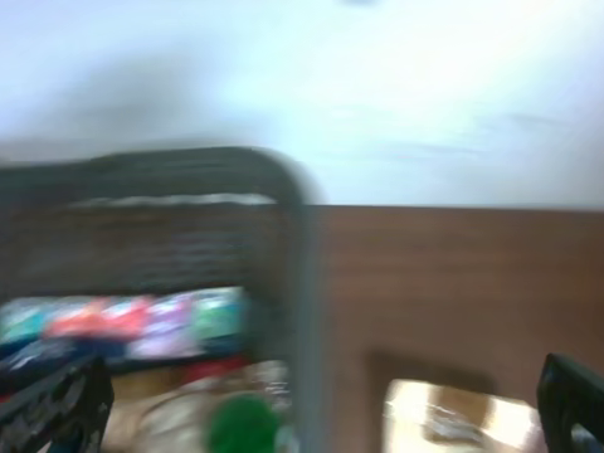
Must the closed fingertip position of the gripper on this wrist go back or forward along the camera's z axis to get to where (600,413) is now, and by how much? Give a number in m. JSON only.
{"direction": "back", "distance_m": 0.031}

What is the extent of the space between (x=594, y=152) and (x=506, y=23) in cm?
25.1

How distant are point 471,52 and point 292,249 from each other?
0.258 m

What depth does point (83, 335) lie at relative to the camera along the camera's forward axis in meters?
0.469

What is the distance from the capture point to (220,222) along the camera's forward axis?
0.551 m

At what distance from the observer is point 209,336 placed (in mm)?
473

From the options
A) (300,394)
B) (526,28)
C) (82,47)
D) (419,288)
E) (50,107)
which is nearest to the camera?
(300,394)

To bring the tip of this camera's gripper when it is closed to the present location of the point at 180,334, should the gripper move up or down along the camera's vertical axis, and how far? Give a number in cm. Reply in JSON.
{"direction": "down", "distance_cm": 8.7}

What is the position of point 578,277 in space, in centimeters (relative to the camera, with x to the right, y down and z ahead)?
(39.1, 7.2, 54.9)

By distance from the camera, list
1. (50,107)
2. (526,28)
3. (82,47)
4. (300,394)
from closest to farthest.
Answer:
(300,394)
(526,28)
(82,47)
(50,107)

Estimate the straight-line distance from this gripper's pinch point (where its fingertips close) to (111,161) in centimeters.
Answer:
31.8

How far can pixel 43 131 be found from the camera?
530mm

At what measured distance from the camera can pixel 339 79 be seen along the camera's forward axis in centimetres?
42.0

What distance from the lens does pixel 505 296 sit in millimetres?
545

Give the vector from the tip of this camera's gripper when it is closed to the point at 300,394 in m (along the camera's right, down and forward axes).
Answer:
(-0.007, 0.079, 0.182)

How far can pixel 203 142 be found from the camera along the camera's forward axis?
524 millimetres

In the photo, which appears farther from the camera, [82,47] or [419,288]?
[419,288]

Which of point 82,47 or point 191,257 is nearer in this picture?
point 82,47

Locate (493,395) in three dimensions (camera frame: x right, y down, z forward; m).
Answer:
(0.235, 0.207, 0.483)

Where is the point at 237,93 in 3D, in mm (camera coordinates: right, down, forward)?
(-69, -144, 447)

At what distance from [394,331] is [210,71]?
384 millimetres

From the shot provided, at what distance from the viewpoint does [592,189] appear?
0.556m

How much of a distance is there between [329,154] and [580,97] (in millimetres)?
289

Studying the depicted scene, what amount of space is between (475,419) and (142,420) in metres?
0.356

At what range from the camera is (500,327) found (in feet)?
1.718

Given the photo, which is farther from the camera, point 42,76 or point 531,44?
point 42,76

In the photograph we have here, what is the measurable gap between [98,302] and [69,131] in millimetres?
219
